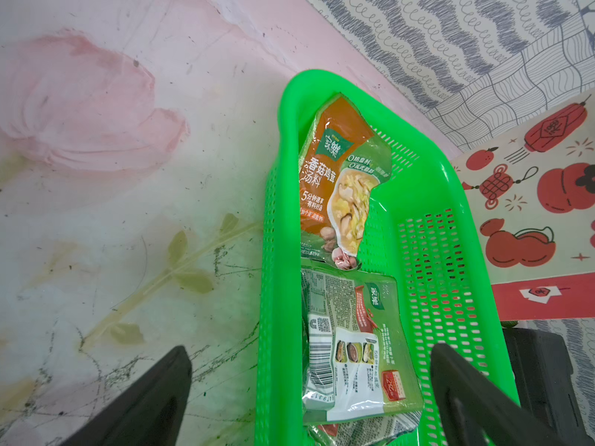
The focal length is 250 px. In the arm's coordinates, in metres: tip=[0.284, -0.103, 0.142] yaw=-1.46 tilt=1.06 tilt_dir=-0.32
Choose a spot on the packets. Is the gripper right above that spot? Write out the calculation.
Packets: pixel (360, 367)
Where the gripper would land: (270, 356)
Offset right in the image ≈ 0.132 m
Offset up in the image ≈ -0.014 m
Image right, in the arm's axes = (cos(yaw), sin(yaw)) = (cos(-1.46), sin(-1.46)) = (0.111, -0.994)
Image up, in the arm's axes = (-sin(yaw), cos(yaw)) = (0.994, 0.111)
Move = offset right · image right + offset up · image up = 0.132 · (0.111, -0.994) + (-0.014) · (0.994, 0.111) = (0.001, -0.133) m
Target = tip + move = (0.284, -0.103) + (0.001, -0.133) = (0.285, -0.236) m
Distance to move = √(0.001² + (-0.133)²) = 0.133 m
Lined up (within 0.02 m)? 0.133 ≥ 0.02, so no
